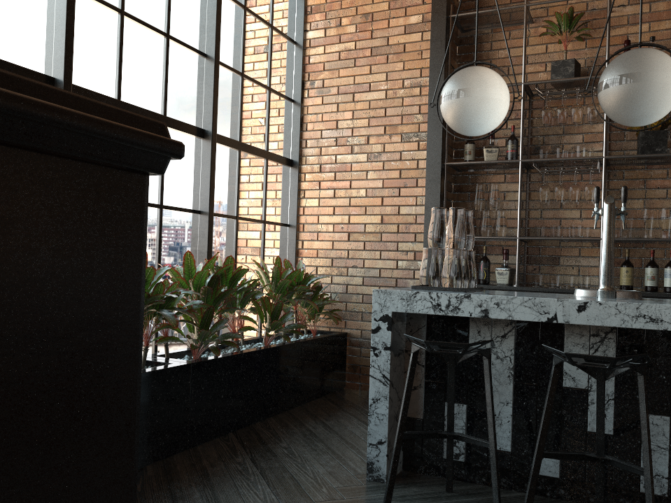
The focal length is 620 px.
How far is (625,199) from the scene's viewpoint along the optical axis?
2924mm

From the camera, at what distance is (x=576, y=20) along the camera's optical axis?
179 inches

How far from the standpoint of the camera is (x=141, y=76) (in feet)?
12.2

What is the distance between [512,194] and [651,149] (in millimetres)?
1054

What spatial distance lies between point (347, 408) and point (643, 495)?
2.12m

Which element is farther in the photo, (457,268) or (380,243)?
(380,243)

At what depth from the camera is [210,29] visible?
425cm

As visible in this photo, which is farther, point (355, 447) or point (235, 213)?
point (235, 213)

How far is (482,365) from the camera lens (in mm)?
2902

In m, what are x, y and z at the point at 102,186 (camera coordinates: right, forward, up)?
(-0.23, 0.62, 0.07)

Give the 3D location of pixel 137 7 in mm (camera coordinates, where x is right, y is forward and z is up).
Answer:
(-1171, 3669, 1443)

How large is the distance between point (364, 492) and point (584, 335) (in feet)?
3.91

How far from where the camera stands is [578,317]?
2.54 metres

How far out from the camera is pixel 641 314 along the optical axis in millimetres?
2443

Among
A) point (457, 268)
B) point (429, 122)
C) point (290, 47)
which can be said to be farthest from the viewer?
point (290, 47)

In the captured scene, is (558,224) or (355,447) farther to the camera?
(558,224)

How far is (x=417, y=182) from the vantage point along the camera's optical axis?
16.1 feet

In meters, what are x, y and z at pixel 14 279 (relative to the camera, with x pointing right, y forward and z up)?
(-0.28, 0.53, -0.02)

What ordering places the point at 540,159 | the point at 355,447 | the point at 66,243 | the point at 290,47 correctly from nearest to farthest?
1. the point at 66,243
2. the point at 355,447
3. the point at 540,159
4. the point at 290,47

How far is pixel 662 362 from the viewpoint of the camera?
102 inches

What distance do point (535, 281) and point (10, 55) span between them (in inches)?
142

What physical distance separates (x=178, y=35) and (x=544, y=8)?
9.39 feet

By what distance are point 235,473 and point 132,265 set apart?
2502 millimetres
